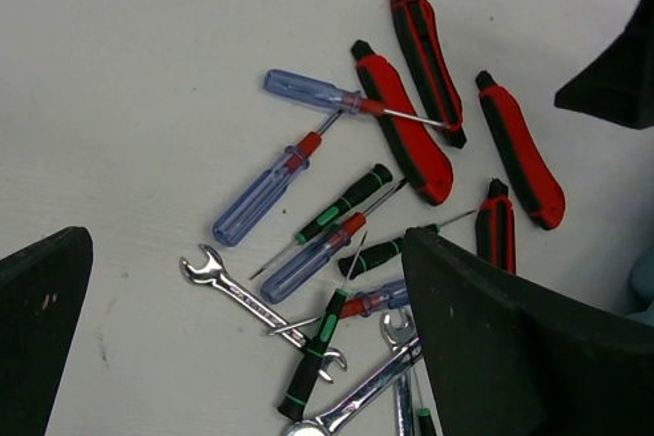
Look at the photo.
Measure the gap from the fingertips to the black-and-green screwdriver near (378, 176).
1. 29.5 cm
2. 305.5 cm
3. 140.1 cm
4. 64.2 cm
Answer: 1
Is the red-and-black utility knife near (414, 19) beyond where the jaws end up after a 10 cm advance along their pointing direction?
1. No
2. Yes
Answer: 2
Is the red-and-black utility knife near (414, 19) left or right of the gripper, and by how much?
1. right: 14.3 cm
2. left: 14.3 cm
Answer: 1
